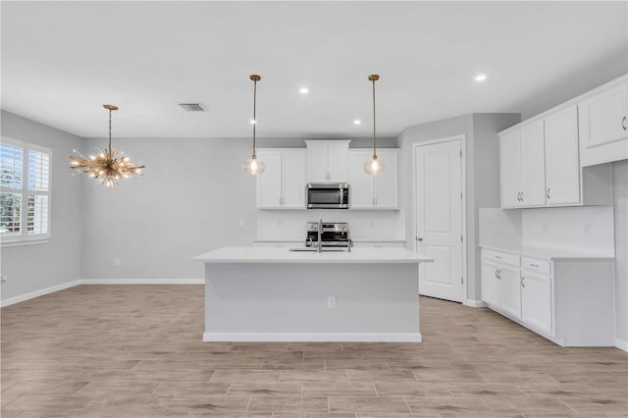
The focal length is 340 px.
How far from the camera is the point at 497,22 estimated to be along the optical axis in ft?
8.24

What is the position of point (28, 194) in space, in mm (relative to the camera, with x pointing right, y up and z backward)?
(-4255, 212, -5078)

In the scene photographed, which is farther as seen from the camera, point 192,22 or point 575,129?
point 575,129

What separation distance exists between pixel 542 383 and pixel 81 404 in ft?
10.7

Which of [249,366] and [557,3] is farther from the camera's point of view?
[249,366]

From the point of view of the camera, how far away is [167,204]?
621 cm

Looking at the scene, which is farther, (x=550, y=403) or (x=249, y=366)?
(x=249, y=366)

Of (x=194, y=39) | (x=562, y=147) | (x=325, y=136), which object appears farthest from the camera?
(x=325, y=136)

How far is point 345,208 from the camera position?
5797mm

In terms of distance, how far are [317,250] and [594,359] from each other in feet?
8.60

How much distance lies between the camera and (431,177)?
16.8ft

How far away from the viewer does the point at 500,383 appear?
8.36ft

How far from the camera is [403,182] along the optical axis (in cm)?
567

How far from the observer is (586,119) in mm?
3133

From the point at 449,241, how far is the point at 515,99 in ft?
6.63

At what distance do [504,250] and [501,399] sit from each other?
2119 mm

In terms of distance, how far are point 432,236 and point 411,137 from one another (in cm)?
159

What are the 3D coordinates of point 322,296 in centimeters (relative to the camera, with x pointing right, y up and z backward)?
(8, -88, -341)

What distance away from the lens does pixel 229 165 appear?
6.22 metres

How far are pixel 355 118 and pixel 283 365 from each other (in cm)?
350

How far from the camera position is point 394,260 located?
3.11 m

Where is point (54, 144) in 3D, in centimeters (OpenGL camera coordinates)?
(-424, 105, -556)

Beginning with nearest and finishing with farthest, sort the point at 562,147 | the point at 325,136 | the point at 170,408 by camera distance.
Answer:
1. the point at 170,408
2. the point at 562,147
3. the point at 325,136
